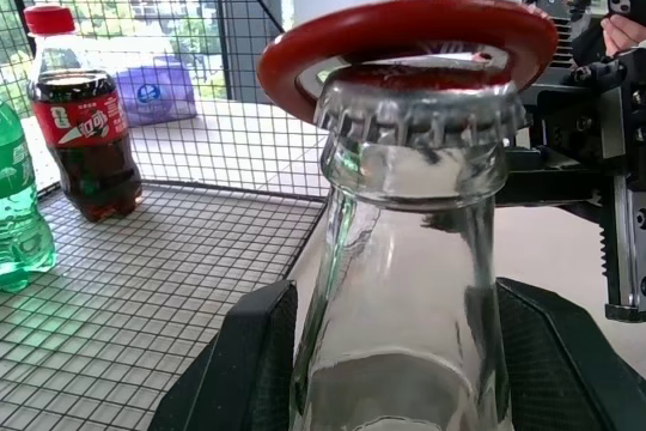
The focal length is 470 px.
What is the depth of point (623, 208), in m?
0.14
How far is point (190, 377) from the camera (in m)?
0.07
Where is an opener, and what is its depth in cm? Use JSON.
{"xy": [407, 36], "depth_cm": 6.0}
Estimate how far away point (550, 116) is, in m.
0.15
